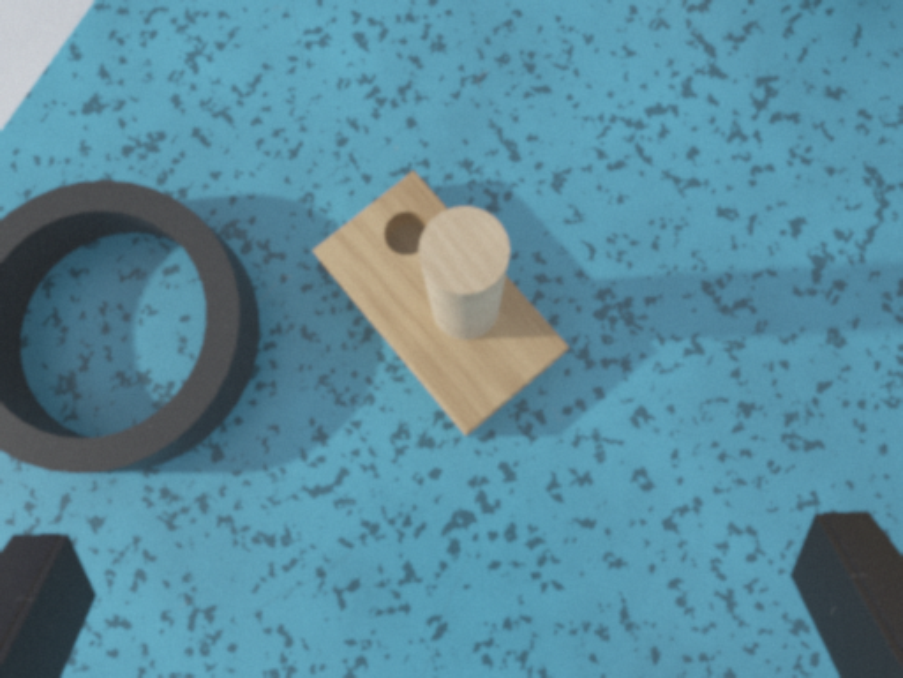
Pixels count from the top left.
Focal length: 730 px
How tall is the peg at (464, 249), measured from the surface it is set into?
7 centimetres

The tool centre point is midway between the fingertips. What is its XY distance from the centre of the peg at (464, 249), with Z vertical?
6 centimetres

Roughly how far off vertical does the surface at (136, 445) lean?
90°

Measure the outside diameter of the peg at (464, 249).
2 centimetres

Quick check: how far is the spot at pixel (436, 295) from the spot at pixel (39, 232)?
15 centimetres

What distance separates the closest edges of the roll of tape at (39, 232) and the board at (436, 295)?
3 centimetres

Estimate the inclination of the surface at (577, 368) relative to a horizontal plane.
0°

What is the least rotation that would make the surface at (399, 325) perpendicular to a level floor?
90°

